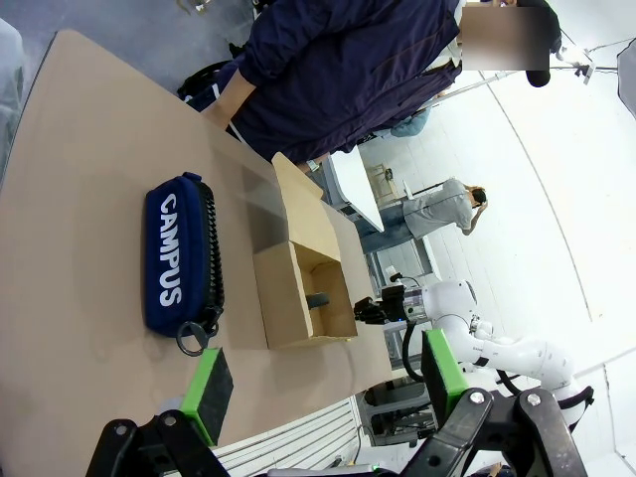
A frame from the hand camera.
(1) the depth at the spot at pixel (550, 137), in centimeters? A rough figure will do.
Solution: 396 centimeters.
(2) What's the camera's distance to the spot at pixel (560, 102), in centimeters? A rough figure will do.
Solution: 396 centimeters.
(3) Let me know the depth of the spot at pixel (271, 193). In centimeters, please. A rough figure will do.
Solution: 85 centimeters.
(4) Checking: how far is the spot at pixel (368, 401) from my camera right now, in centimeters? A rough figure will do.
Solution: 262 centimeters.
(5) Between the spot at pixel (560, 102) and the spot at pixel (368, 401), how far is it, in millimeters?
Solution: 4598 millimeters.
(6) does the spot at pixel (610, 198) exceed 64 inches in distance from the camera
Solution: Yes.
